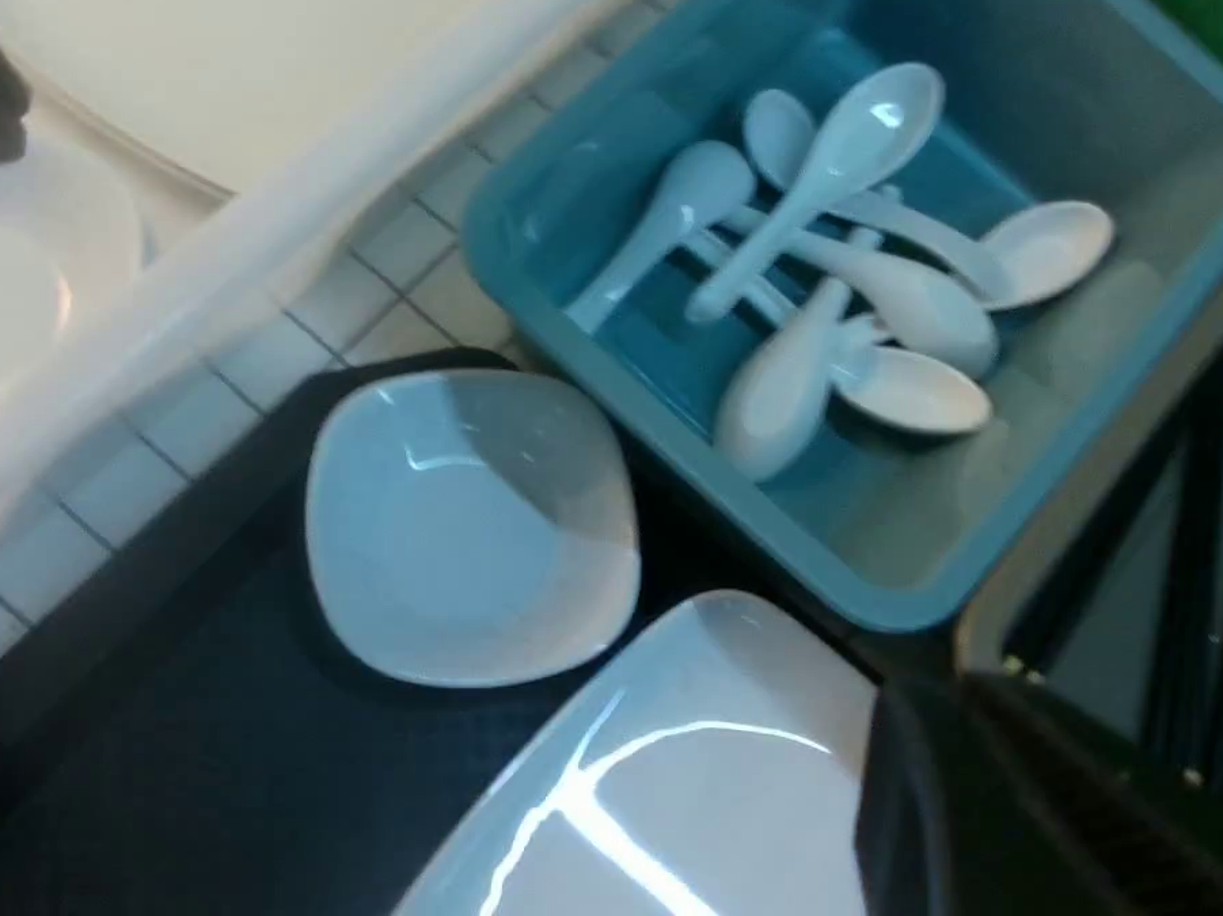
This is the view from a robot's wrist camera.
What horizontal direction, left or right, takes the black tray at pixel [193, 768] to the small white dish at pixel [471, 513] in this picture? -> right
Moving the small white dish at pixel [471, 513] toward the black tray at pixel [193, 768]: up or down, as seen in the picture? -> down
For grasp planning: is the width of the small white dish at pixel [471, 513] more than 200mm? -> no
